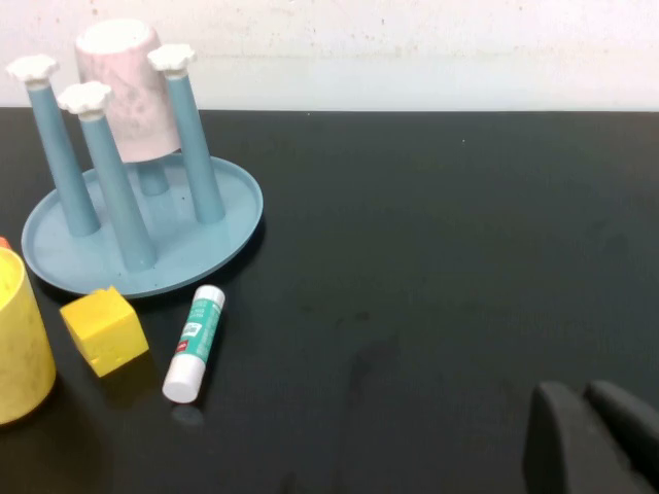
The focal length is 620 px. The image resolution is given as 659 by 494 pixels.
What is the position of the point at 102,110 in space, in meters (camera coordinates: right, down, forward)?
(-0.119, -0.078, 0.340)

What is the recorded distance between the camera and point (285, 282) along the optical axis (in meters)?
0.409

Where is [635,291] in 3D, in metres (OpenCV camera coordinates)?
(0.196, 0.023, 0.392)

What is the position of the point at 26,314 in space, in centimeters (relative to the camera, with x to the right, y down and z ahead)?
(-14.5, 2.9, 30.8)

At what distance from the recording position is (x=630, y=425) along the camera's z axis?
0.095 m

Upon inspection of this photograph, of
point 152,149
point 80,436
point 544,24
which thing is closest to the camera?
point 80,436

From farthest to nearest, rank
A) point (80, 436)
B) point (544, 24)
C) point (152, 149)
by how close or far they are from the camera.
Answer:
point (544, 24)
point (152, 149)
point (80, 436)

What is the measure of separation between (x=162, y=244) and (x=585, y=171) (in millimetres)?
327

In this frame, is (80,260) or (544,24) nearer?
(80,260)

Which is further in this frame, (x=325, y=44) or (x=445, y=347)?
(x=325, y=44)

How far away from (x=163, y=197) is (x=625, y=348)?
0.329 m

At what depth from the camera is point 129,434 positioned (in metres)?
0.329

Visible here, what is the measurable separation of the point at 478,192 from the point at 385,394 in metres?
0.200

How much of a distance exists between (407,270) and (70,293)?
0.718ft

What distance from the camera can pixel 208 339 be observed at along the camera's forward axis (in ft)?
1.187

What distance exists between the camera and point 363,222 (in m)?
0.452

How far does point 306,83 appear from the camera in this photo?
0.577 metres

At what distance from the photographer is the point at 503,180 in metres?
0.485

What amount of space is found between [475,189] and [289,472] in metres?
0.266

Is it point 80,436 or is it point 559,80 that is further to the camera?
point 559,80

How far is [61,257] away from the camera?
0.425 metres

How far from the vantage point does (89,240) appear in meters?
0.437

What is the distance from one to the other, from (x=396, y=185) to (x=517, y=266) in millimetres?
118
